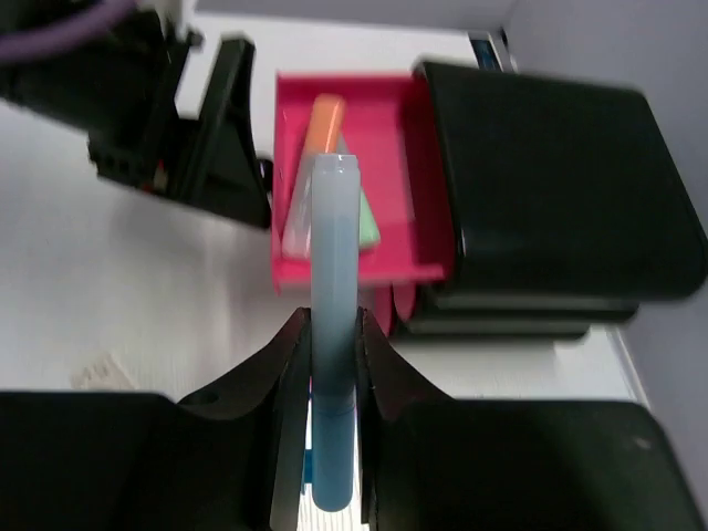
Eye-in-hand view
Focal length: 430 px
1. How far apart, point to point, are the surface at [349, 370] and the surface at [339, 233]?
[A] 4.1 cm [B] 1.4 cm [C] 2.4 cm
[A]
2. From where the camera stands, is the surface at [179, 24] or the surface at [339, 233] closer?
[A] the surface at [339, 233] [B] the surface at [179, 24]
[A]
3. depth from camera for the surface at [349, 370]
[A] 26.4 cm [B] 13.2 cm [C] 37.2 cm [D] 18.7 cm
[B]
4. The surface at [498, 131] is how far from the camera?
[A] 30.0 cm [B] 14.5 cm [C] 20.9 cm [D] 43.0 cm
[A]
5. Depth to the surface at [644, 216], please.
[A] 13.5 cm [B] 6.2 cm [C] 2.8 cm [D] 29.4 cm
[D]
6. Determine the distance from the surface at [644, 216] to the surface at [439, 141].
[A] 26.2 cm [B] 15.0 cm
[B]
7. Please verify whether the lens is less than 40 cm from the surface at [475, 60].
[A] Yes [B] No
[B]
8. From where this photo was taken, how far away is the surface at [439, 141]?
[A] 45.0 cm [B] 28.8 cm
[B]
